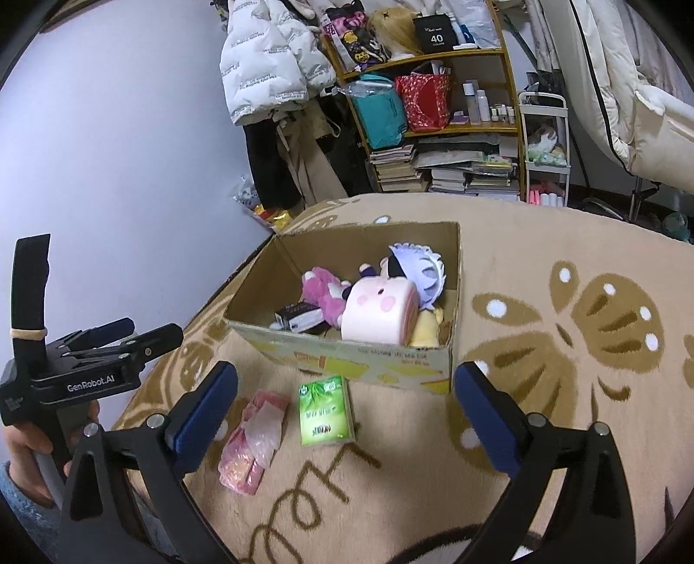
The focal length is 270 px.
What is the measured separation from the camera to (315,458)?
24.6 cm

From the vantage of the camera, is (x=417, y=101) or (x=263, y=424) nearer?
(x=263, y=424)

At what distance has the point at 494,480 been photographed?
17.1 centimetres

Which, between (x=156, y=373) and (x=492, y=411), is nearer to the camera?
(x=492, y=411)

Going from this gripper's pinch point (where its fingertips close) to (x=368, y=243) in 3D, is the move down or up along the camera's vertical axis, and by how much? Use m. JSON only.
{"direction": "up", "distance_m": 0.089}

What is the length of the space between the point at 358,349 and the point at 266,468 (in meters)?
0.191

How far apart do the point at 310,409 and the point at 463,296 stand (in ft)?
0.763

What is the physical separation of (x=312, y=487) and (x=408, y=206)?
0.517 meters

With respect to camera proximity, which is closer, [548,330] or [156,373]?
[548,330]

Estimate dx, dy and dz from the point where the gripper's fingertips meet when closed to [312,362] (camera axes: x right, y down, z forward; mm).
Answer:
(-39, 46, 158)

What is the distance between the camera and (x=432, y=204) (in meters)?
0.510

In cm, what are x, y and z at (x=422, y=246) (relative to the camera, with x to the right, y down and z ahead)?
(8.4, -4.6, 28.8)

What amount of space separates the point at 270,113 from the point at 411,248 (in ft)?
2.989

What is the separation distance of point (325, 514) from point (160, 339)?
223 millimetres

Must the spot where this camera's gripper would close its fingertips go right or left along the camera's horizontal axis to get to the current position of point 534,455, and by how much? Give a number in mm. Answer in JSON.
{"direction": "right", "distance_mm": 51}

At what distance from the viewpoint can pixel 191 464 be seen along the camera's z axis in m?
0.061

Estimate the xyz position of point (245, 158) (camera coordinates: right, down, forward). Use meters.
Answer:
(-0.526, -0.674, 1.210)

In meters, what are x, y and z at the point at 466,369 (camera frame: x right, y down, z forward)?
(0.049, 0.033, 0.098)

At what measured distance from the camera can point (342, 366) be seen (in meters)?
0.264

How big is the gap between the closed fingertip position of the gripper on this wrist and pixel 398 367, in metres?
0.111

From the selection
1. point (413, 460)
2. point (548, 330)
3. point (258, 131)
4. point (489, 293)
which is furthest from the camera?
point (258, 131)

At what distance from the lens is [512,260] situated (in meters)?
0.336

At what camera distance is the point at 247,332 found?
0.277m

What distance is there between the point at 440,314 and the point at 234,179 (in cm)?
128.2

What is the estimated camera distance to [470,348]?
276mm

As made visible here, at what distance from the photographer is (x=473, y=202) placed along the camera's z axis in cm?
47.5

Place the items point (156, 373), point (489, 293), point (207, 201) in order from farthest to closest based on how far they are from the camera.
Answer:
point (207, 201), point (156, 373), point (489, 293)
